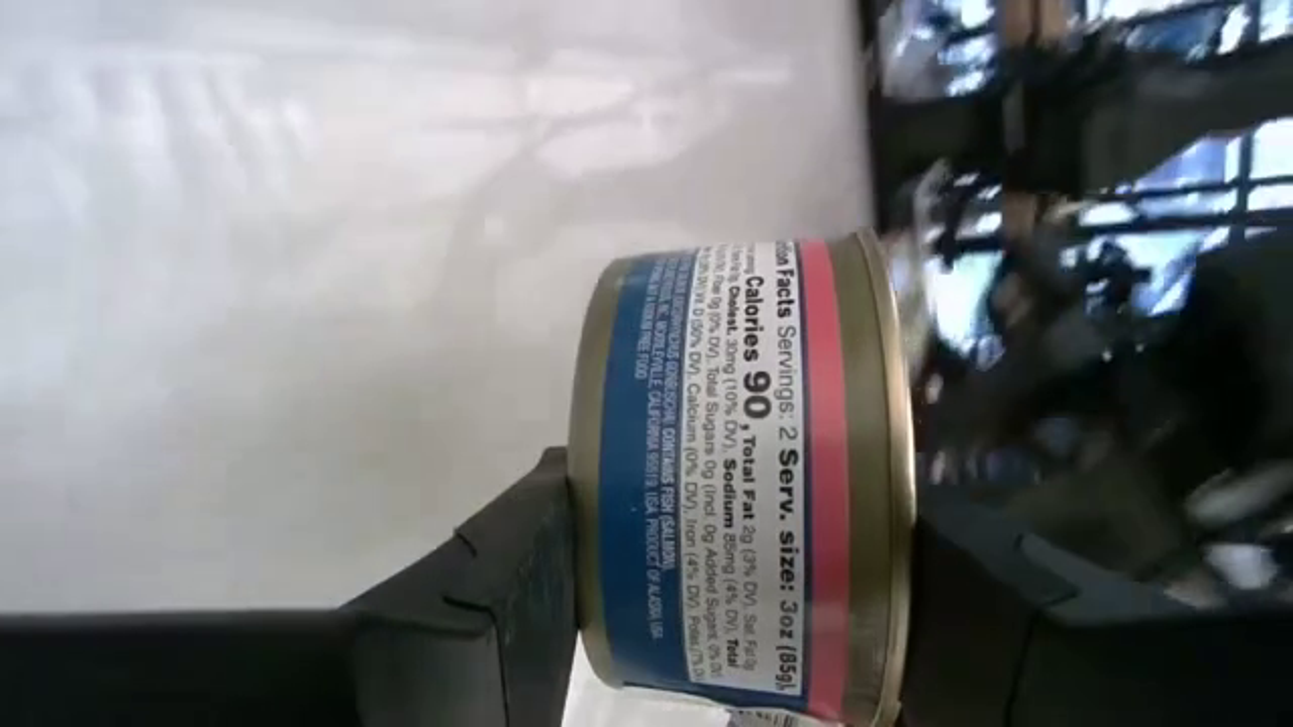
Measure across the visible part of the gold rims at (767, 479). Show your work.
True span ≈ 4.4 cm
Endpoints: (566, 479), (916, 479)
Span in pixels = 916 − 566 = 350 px
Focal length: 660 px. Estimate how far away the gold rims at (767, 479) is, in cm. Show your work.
Depth = focal length × true span ÷ span in pixels = 660 × 4.4 ÷ 350 = 8.3 cm
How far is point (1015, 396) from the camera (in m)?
0.238
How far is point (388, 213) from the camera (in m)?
0.154
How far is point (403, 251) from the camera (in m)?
0.157
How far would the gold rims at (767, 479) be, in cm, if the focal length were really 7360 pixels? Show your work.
Depth = focal length × true span ÷ span in pixels = 7360 × 4.4 ÷ 350 = 92.5 cm
